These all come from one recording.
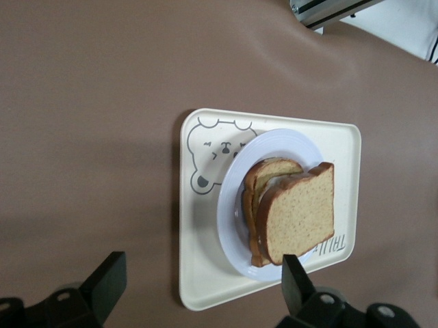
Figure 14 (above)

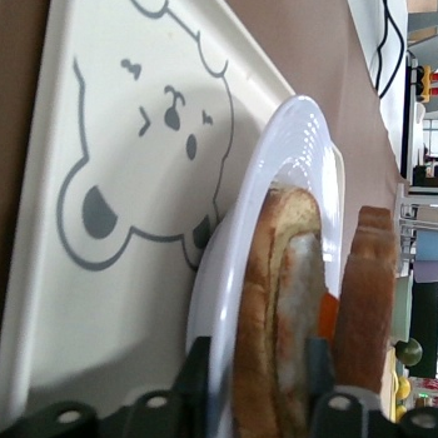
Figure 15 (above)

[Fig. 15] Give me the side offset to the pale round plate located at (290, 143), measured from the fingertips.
1.1 centimeters right
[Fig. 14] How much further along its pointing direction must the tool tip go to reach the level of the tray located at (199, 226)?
18.9 centimeters
